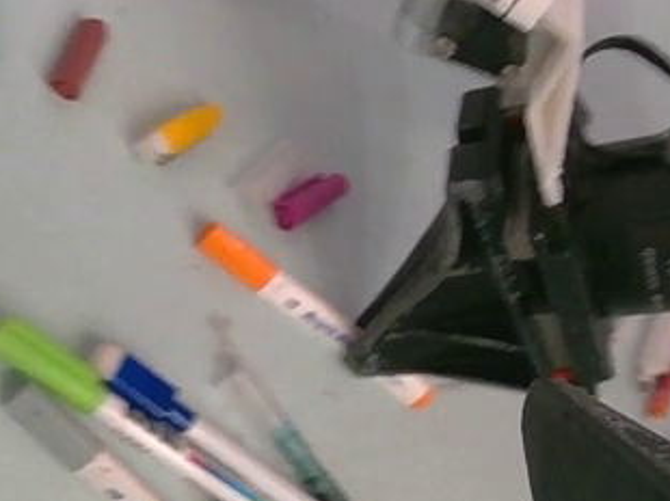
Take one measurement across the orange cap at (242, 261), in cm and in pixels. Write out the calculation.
Real size ≈ 3.2 cm
Edge pixels: (202, 231), (269, 282)
Size in the image = √((269 − 202)² + (282 − 231)²) = 84 px
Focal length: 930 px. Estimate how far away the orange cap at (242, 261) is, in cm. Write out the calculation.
Distance from the camera = focal length × real size ÷ size in the image = 930 × 3.2 ÷ 84 = 35.4 cm
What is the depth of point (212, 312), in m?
0.342
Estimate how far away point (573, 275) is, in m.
0.269
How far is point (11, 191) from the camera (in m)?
0.304
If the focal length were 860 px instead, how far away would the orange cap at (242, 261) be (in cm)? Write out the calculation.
Distance from the camera = focal length × real size ÷ size in the image = 860 × 3.2 ÷ 84 = 32.8 cm
